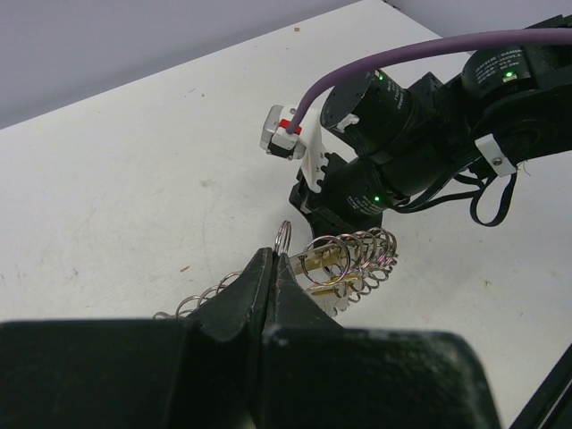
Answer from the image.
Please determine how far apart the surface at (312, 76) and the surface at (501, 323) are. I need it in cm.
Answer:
Roughly 49.2cm in a straight line.
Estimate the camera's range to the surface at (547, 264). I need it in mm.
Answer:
I'd estimate 460mm.
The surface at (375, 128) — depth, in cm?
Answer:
Looks like 25.6cm.
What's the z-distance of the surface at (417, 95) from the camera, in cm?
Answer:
It's 25.7cm away.
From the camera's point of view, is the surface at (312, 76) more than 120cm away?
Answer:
no
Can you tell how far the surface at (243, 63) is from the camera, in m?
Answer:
The camera is 0.644m from the surface at (243, 63).
